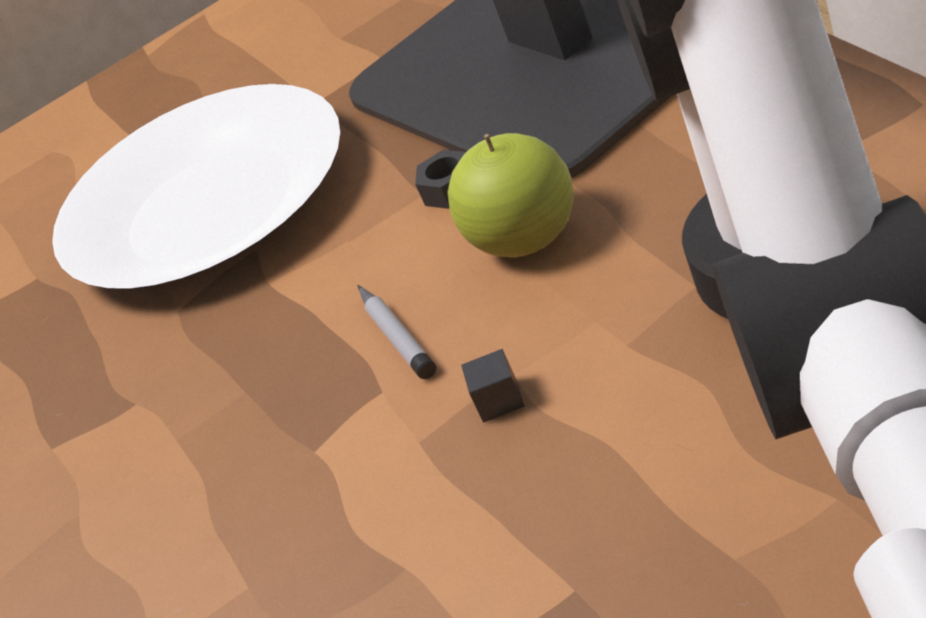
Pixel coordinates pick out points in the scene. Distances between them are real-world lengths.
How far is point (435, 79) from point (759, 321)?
49.7cm

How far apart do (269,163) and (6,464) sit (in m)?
0.260

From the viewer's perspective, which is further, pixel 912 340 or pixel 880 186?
pixel 880 186

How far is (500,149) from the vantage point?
0.827m

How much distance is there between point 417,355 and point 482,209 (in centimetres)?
8.4

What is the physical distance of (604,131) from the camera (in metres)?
0.900

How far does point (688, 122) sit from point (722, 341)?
0.113 metres

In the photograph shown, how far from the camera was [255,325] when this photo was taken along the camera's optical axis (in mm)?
894

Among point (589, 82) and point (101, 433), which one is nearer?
point (101, 433)

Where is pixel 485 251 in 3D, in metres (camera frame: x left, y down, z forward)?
(-0.012, -0.031, 0.845)

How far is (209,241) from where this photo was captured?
0.967 metres

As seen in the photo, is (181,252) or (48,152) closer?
(181,252)

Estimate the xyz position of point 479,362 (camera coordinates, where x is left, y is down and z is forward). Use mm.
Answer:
(-8, 26, 771)

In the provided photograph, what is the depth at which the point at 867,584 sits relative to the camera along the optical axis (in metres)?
0.449

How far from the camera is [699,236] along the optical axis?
76.5 centimetres

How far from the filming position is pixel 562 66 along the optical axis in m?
0.966

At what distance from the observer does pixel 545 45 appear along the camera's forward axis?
97.6 cm

